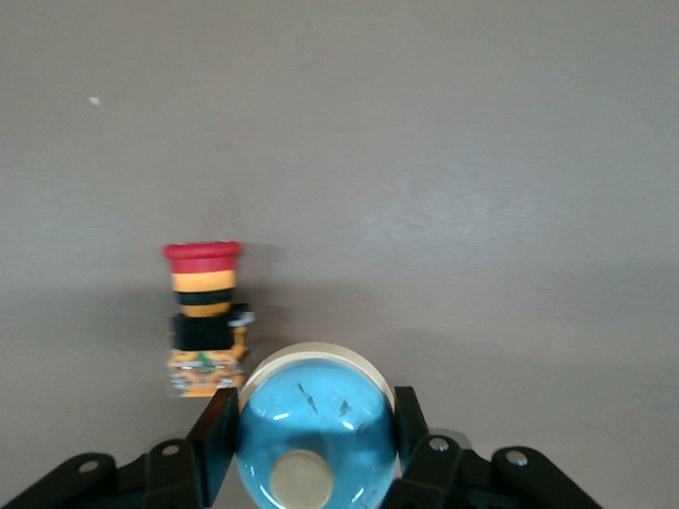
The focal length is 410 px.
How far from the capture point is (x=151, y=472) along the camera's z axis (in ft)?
0.337

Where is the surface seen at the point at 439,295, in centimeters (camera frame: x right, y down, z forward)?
(5.5, 2.2, 23.0)

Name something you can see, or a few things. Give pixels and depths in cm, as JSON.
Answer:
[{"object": "bell", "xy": [315, 438], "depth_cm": 13.1}]

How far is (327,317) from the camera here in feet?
0.754

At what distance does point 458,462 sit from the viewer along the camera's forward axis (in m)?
0.106

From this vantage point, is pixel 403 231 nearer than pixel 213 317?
No

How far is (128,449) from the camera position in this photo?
22.9cm

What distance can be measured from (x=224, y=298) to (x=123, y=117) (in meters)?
0.121

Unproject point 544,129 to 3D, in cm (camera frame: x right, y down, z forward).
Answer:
(11.5, -7.1, 23.0)

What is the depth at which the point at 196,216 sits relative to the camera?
0.755 feet

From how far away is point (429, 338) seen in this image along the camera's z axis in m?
0.229

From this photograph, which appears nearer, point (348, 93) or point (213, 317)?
point (213, 317)

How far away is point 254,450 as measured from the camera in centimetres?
13.6

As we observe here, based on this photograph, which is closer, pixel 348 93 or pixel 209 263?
pixel 209 263

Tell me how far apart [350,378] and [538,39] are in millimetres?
216

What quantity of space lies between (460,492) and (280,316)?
146 millimetres

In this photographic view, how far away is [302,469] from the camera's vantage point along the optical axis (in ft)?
0.412

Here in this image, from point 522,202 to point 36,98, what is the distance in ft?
0.921
